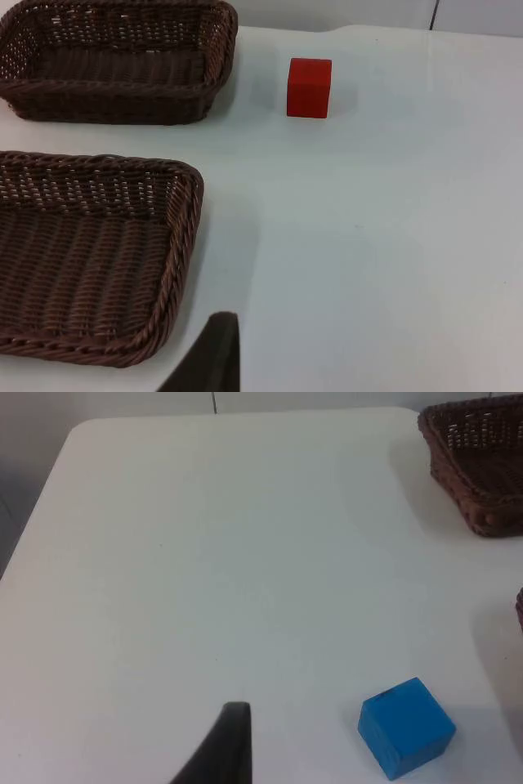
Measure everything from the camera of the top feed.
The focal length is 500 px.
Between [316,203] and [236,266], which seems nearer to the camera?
[236,266]

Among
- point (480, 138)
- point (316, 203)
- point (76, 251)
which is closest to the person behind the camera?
point (76, 251)

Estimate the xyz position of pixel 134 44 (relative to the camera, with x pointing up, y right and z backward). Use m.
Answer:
(0.222, -0.169, -0.672)

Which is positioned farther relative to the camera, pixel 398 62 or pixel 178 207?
pixel 398 62

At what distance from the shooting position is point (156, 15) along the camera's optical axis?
0.650m

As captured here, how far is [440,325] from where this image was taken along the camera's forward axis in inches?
16.54

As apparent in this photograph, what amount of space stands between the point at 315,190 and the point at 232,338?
0.430m

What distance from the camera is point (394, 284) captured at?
447 millimetres

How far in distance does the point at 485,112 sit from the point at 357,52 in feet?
0.619

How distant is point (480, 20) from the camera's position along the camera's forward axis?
0.695 metres

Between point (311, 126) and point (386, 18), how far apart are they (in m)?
0.248

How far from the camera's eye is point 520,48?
2.234 feet

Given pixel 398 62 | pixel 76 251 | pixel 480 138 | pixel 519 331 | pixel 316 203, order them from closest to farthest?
pixel 519 331, pixel 76 251, pixel 316 203, pixel 480 138, pixel 398 62

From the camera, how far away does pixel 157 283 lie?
439 millimetres

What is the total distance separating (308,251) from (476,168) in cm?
21.3

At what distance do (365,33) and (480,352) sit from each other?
18.92 inches

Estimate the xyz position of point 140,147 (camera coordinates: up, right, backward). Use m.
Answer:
(0.072, -0.137, -0.572)

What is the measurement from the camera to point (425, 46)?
2.262 feet

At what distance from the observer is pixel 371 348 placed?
408mm

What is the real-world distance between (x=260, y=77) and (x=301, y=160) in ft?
0.538

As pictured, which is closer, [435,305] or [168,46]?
[435,305]

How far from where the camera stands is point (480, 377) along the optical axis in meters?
0.391

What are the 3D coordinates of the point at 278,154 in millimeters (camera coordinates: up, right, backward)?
(62, 20, -559)
